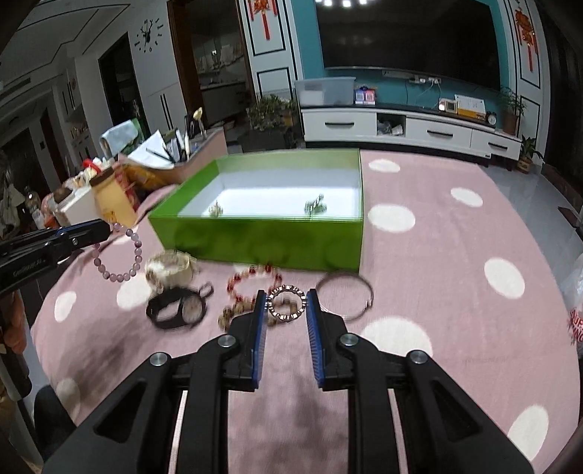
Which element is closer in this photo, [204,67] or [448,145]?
[448,145]

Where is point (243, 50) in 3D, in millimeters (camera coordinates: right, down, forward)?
(-450, -1784, 1629)

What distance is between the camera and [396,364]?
0.065 meters

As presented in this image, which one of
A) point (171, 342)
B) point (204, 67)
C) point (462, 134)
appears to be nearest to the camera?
point (171, 342)

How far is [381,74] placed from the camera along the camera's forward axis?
1502mm

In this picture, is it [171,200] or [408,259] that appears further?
[171,200]

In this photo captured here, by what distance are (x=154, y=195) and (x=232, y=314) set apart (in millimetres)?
399

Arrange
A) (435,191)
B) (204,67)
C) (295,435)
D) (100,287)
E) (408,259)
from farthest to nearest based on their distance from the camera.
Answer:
1. (204,67)
2. (435,191)
3. (100,287)
4. (408,259)
5. (295,435)

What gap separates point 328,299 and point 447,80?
2.209 m

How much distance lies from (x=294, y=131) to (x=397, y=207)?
182.1 centimetres

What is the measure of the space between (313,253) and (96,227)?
214 millimetres

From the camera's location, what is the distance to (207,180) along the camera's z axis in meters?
0.400

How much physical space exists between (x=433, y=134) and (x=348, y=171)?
1627mm

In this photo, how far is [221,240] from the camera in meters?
0.259

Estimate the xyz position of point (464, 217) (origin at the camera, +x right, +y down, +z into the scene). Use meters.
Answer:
(0.278, -0.031, 0.291)

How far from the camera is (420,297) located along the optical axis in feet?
0.677

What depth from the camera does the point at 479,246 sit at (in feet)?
0.790

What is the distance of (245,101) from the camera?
3409 millimetres

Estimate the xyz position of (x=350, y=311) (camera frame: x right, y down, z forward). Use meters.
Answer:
(0.058, 0.072, 0.211)

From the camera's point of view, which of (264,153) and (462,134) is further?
(462,134)

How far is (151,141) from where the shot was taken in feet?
1.709

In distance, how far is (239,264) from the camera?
282 mm

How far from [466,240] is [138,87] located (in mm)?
3551
